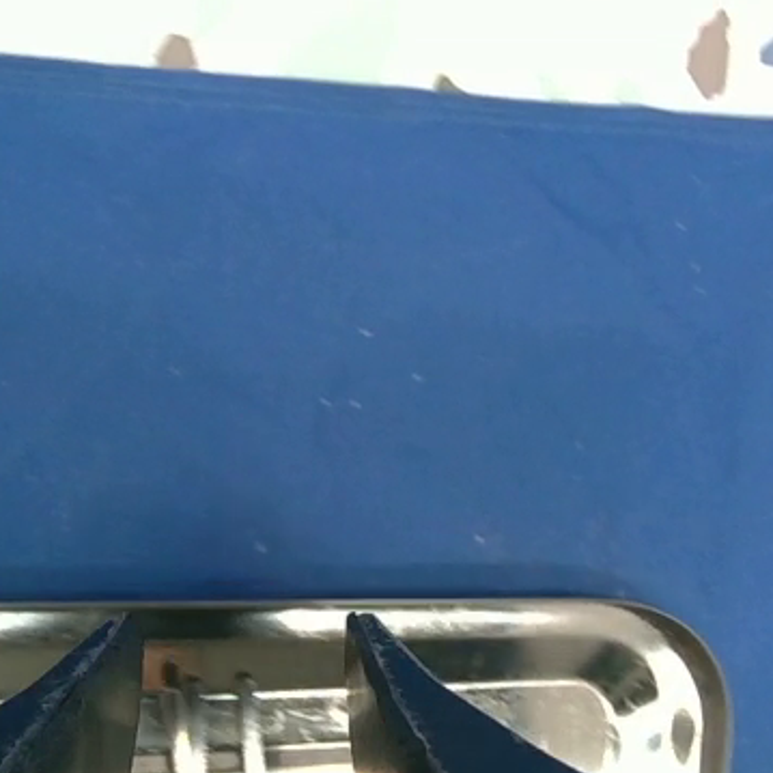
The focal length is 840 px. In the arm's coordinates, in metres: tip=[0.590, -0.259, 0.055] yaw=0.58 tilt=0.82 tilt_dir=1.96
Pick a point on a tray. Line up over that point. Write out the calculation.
Tray: pixel (623, 666)
Going straight down, the gripper lands at: (226, 603)
Error right in the image ≈ 0.093 m
Error up in the image ≈ -0.018 m
Image right, in the arm's axes = (cos(yaw), sin(yaw)) = (cos(0.58), sin(0.58)) = (0.836, 0.548)
Image up, in the arm's axes = (-sin(yaw), cos(yaw)) = (-0.548, 0.836)
Move = error right * image right + error up * image up = 0.093 * (0.836, 0.548) + (-0.018) * (-0.548, 0.836) = (0.088, 0.036) m
Target = tip + move = (0.590, -0.259) + (0.088, 0.036) = (0.678, -0.223) m
Distance to move = sqrt(0.088^2 + 0.036^2) = 0.095 m
Already lined up (within 0.02 m)? 0.095 >= 0.02, so no
